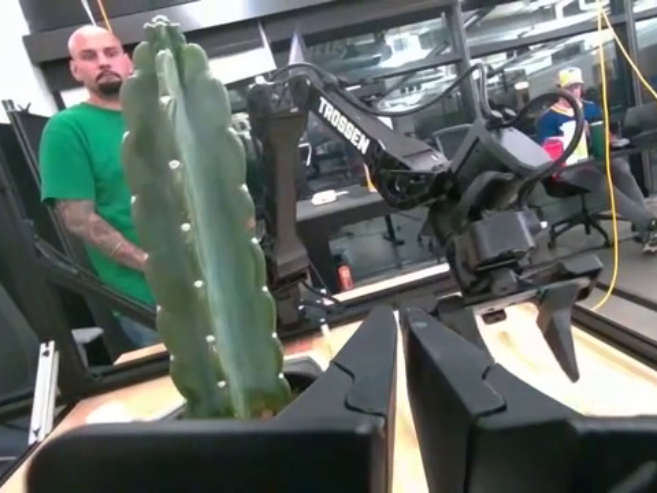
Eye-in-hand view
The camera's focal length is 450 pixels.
[request] the depth at the surface at (475, 444)?
[reply] 56 mm
[request] Work out how far the surface at (424, 81) is from the camera's viewpoint.
[reply] 3900 mm
[request] Depth to the surface at (427, 385), please.
[reply] 78 mm
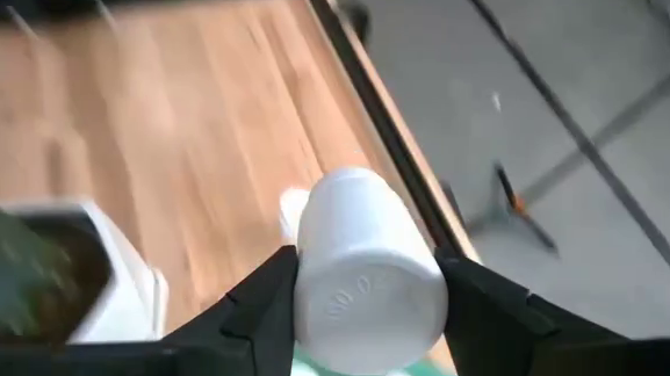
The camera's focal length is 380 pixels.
[request] the depth at the surface at (238, 291)?
[reply] 75 mm
[request] Work out how far the surface at (633, 265) is from the camera's viewpoint.
[reply] 1435 mm
[request] Depth to the surface at (629, 40), please.
[reply] 2112 mm
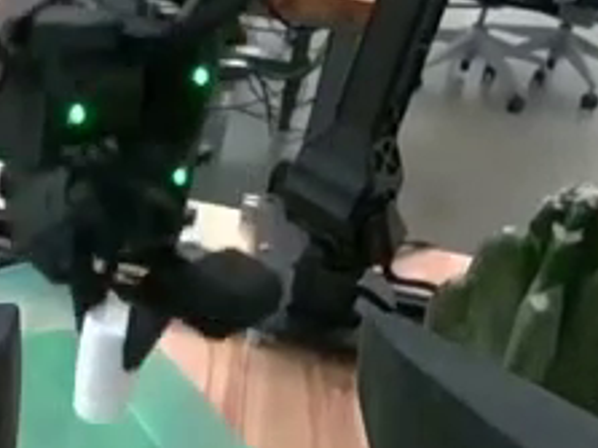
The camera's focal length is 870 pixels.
[request] the depth at the surface at (175, 14)?
[reply] 424 mm
[request] Work out how far the surface at (138, 20) is from the camera's viewpoint.
[reply] 425 mm
[request] Depth to the surface at (63, 143), please.
[reply] 404 mm
